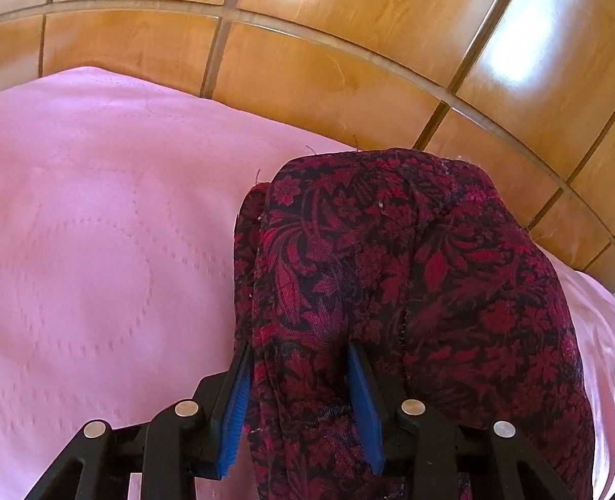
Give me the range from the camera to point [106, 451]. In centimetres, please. 5.2 centimetres
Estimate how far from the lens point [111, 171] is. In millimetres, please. 235 millimetres
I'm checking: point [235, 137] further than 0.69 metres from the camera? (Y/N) N
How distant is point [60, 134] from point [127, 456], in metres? 0.347 metres
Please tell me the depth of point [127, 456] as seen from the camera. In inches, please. 2.3 inches
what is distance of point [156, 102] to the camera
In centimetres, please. 35.2 centimetres
